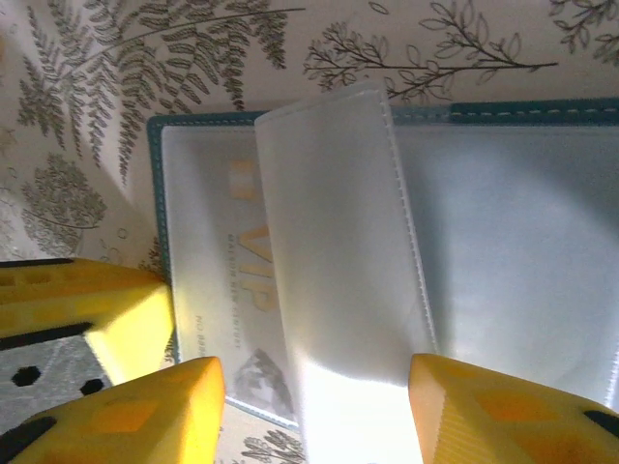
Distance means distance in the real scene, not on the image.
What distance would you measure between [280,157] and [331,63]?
2.9 centimetres

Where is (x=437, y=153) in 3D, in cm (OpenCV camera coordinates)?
(2.9, -1.8, 8.7)

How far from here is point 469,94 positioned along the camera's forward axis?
0.086m

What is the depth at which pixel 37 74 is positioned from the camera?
0.168 m

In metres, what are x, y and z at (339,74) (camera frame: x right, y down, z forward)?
(0.007, -0.042, 0.100)

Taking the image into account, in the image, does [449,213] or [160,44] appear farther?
[160,44]

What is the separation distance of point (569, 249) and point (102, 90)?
0.543 feet

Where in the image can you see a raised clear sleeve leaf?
(338, 242)

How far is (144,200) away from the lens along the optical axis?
149mm

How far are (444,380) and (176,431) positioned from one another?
0.168 ft

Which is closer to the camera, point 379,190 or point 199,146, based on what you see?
point 379,190

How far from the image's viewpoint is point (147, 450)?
0.056m

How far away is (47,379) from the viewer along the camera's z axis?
0.328 ft

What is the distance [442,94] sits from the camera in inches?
3.50

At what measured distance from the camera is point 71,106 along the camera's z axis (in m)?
0.161

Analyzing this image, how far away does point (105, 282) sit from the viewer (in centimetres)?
13.6

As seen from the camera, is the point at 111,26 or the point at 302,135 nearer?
the point at 302,135
